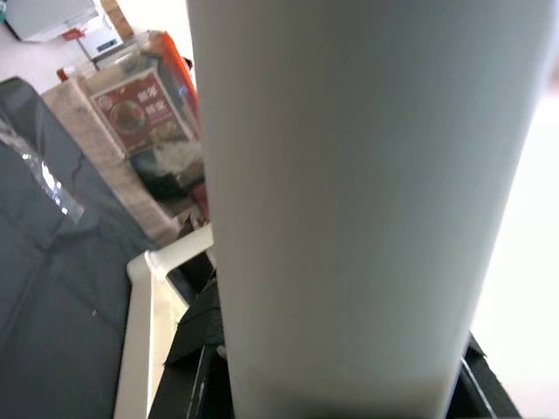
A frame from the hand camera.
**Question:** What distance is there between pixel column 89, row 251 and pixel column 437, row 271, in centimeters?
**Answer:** My estimate is 47.1 cm.

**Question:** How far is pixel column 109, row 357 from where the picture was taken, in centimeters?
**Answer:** It's about 35.3 cm away.

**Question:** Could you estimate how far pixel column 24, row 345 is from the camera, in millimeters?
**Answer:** That's 256 mm.

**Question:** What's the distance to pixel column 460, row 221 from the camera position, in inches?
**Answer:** 1.8 in, roughly.

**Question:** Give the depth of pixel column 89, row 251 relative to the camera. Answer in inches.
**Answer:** Somewhere near 17.3 in.

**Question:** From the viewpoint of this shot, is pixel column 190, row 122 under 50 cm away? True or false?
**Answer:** False

